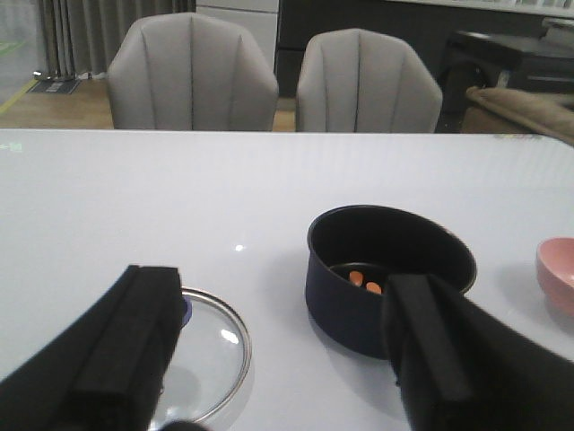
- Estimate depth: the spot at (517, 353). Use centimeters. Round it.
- 8cm
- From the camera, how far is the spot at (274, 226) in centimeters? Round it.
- 63cm
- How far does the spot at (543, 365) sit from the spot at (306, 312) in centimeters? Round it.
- 42cm
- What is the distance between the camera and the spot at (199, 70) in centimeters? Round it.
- 122cm
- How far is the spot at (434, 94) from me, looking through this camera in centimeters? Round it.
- 128cm
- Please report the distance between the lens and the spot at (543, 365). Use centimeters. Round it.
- 8cm
